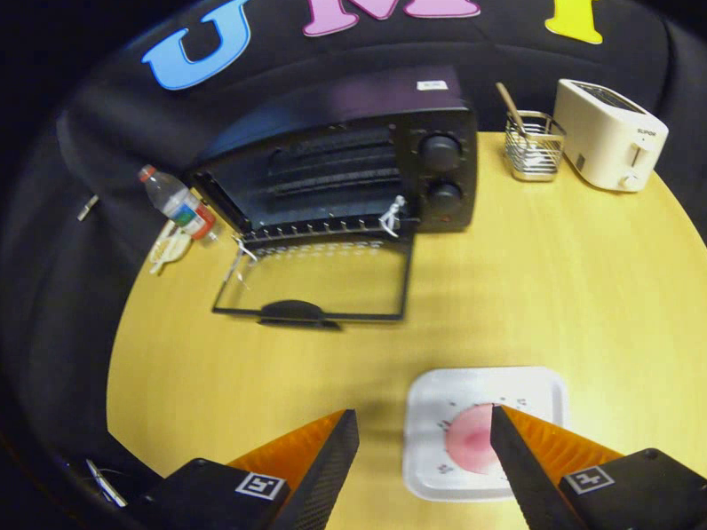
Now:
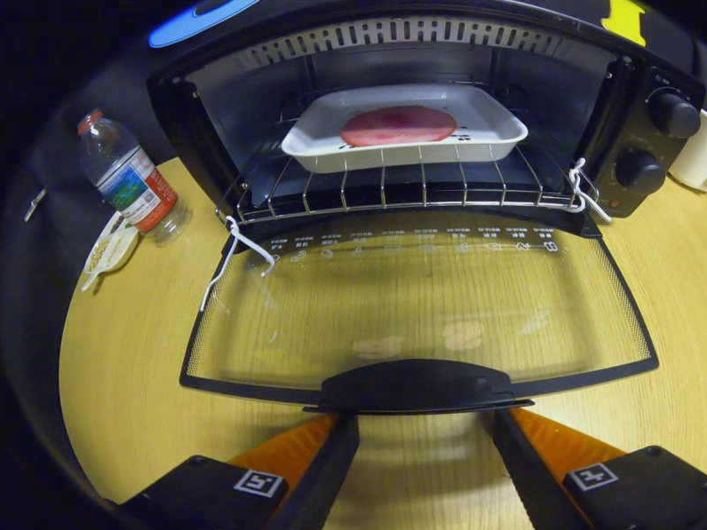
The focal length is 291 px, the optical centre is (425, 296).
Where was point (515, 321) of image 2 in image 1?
[365, 291]
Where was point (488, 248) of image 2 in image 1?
[365, 251]
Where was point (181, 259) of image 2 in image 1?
[219, 255]
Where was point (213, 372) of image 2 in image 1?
[229, 313]
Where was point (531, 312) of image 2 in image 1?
[377, 287]
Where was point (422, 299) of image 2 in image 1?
[324, 279]
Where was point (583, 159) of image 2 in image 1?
[400, 196]
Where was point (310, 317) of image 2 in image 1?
[275, 286]
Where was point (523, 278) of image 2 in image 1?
[379, 268]
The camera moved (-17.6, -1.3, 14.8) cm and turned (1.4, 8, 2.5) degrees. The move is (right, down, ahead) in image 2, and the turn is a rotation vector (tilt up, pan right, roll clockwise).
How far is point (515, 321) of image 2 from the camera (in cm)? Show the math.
Same point in image 1: (365, 291)
Lens distortion: small
Without the rotation = (365, 291) rotated by (-1.4, -8, -2.5) degrees = (321, 302)
Disparity in x = 321 - 515 = -194 px
Pixels from centre = 321 - 425 = -104 px
Depth = (focal length · move right - pixels from centre · move ahead) / disparity = (291 · (-17.6) - (-104) · 14.8) / (-194) = (-5121.6 - (-1539.2)) / (-194) = -3582.4 / (-194) = 18.5 cm
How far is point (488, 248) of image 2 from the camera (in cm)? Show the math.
Same point in image 1: (365, 251)
Lens distortion: too large to triangulate
Estimated depth ≈ 20.5 cm
